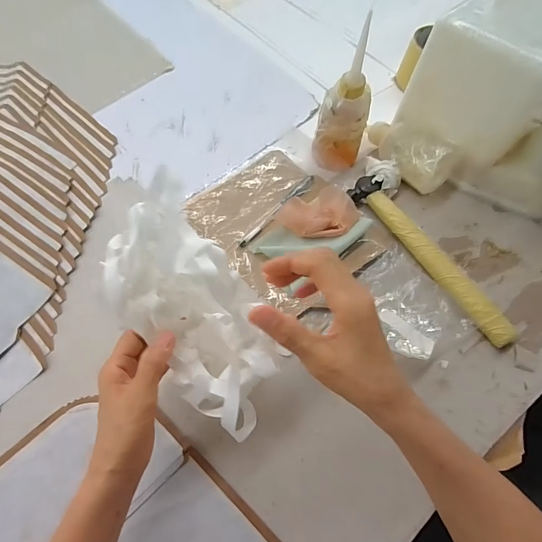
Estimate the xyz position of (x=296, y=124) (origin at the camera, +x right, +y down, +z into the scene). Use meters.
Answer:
(0.033, -0.217, 0.602)

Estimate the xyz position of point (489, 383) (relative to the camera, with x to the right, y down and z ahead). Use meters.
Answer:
(0.239, 0.128, 0.410)

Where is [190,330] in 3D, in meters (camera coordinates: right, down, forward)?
(-0.071, 0.054, 0.307)

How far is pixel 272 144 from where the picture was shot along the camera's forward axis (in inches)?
22.78

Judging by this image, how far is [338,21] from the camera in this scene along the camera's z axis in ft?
2.39

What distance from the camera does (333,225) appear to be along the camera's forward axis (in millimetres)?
475

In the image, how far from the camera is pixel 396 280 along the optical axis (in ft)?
1.52

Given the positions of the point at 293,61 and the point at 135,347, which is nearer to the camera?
the point at 135,347

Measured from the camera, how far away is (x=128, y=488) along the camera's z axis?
0.25m

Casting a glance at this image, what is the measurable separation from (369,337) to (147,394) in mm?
167

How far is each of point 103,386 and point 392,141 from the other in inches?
19.05

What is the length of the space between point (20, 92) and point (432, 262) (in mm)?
698

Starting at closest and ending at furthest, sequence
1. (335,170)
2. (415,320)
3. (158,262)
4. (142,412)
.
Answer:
(142,412) → (158,262) → (415,320) → (335,170)

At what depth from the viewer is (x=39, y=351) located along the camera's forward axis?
394 millimetres

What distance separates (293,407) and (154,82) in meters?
0.57

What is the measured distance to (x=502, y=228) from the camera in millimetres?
525

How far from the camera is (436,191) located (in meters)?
0.55

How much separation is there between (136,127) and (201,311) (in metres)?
0.41

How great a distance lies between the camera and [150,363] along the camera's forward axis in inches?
10.50

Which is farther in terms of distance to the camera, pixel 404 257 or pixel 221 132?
pixel 221 132

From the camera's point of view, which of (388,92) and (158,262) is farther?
(388,92)

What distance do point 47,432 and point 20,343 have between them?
11.4 centimetres

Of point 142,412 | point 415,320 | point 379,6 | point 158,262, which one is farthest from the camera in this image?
point 379,6
